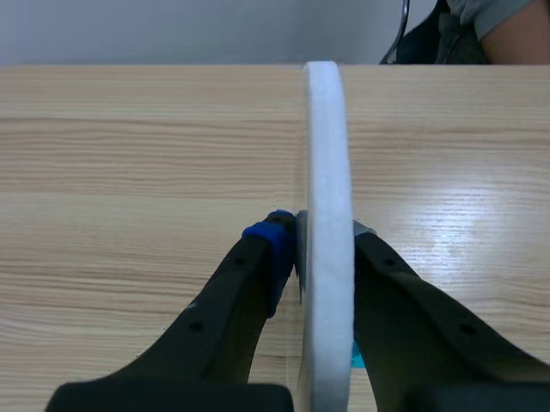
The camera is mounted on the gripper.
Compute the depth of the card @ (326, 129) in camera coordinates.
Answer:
Approximately 3.6 inches.
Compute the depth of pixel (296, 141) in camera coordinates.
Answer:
Approximately 10.7 inches.
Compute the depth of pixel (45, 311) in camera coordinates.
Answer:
Approximately 8.6 inches.
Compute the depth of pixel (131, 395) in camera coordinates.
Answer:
Approximately 2.1 inches.
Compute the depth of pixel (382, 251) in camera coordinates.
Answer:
Approximately 4.7 inches.
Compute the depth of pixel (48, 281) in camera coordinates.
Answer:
Approximately 9.0 inches.
